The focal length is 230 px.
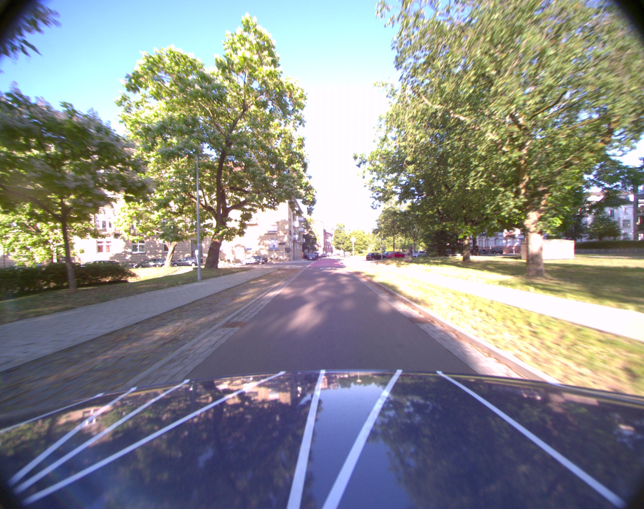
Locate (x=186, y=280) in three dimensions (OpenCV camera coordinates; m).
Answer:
(-7.54, 1.30, 12.49)

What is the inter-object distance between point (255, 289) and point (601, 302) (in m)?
11.4

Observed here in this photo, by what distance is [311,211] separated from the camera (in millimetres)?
21539

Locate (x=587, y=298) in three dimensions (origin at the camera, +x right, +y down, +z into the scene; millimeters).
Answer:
(6981, 1093, 5972)

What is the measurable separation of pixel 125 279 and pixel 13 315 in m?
5.75

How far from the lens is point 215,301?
8.32 metres

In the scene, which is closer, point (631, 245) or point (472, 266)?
point (472, 266)

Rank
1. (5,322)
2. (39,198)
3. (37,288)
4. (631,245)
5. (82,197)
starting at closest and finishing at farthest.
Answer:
(5,322) < (82,197) < (39,198) < (37,288) < (631,245)

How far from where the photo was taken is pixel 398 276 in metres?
12.8

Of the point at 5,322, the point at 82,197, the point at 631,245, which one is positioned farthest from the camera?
the point at 631,245

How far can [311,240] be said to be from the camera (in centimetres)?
7105

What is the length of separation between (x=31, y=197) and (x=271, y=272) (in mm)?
13501

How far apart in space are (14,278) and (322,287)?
10863 millimetres

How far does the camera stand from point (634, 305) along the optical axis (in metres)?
5.16

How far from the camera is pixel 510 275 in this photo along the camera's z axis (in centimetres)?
1011

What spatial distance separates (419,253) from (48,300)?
4481 cm

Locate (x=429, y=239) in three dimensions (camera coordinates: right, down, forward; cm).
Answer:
(1640, -270, 3502)

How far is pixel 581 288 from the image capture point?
687 centimetres

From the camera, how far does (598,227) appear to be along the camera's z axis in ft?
131

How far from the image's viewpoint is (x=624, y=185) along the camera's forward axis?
30364mm

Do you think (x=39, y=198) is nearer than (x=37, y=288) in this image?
Yes

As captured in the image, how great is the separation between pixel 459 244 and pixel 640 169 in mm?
24657
